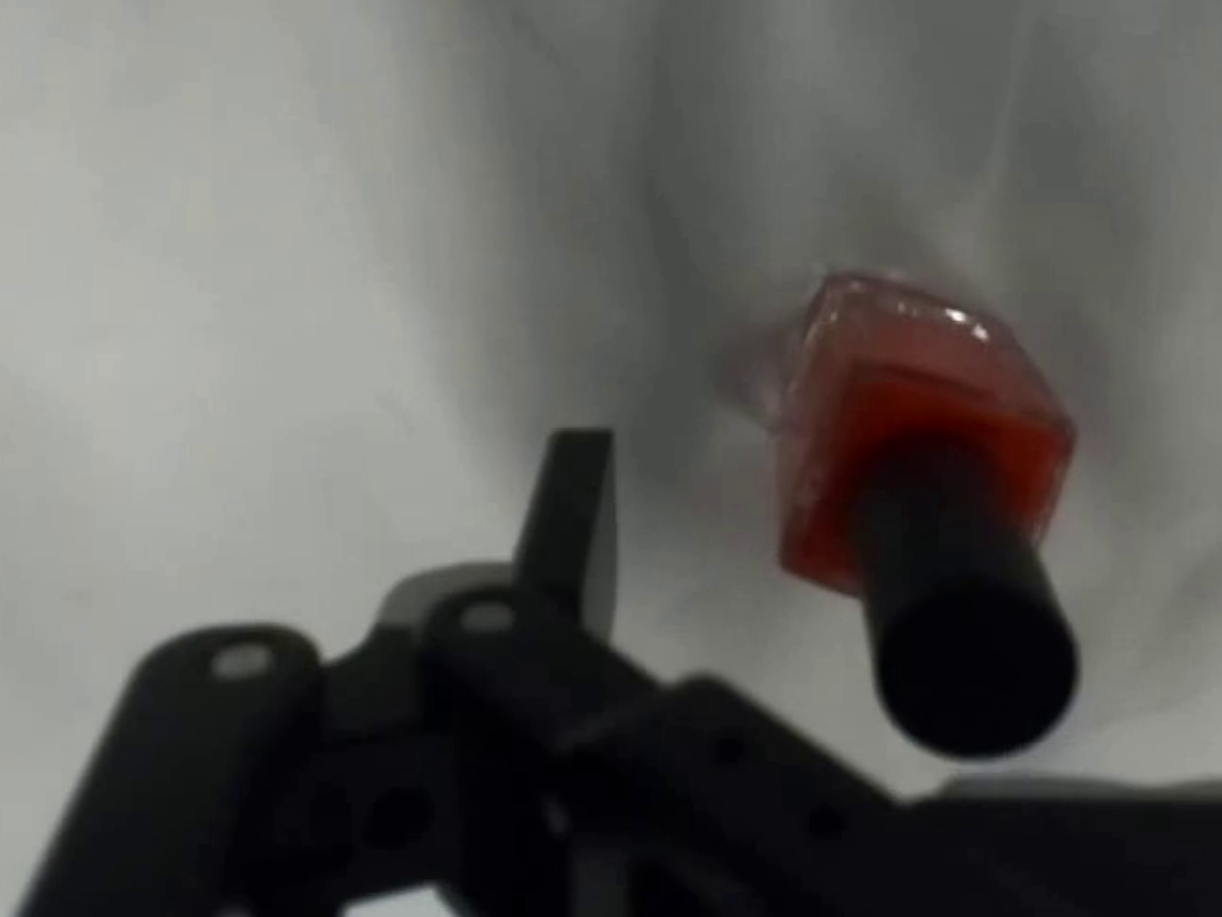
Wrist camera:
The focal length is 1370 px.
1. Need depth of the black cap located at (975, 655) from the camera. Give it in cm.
11.5
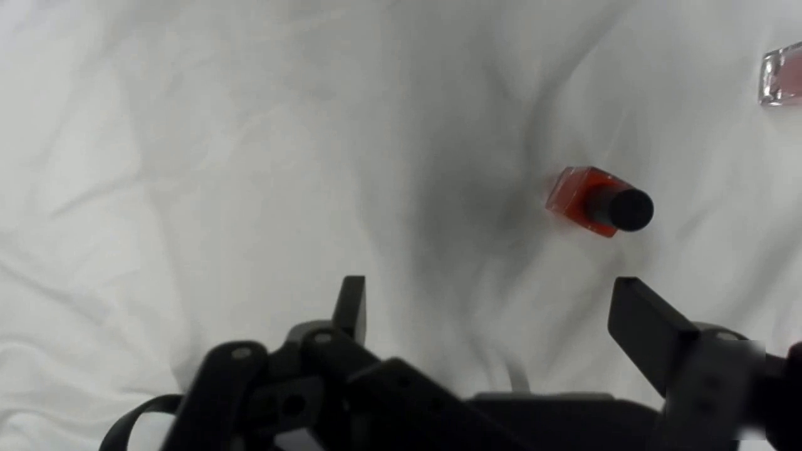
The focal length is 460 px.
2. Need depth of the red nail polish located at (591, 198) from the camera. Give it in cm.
20.9
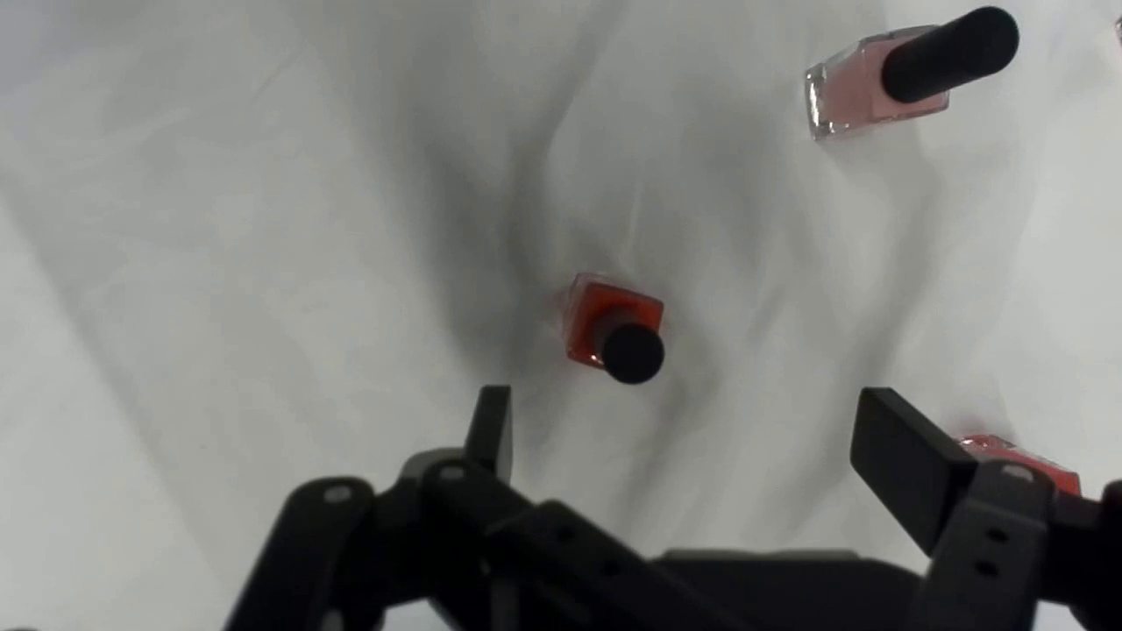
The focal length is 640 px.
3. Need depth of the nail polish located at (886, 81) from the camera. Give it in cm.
20.0
